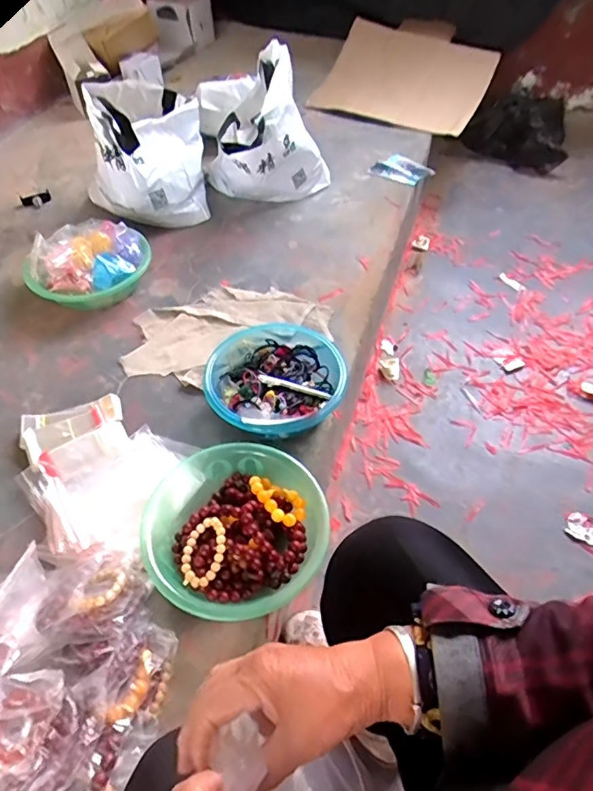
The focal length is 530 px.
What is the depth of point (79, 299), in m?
0.993
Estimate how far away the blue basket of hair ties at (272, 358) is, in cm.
88.6
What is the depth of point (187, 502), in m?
0.686
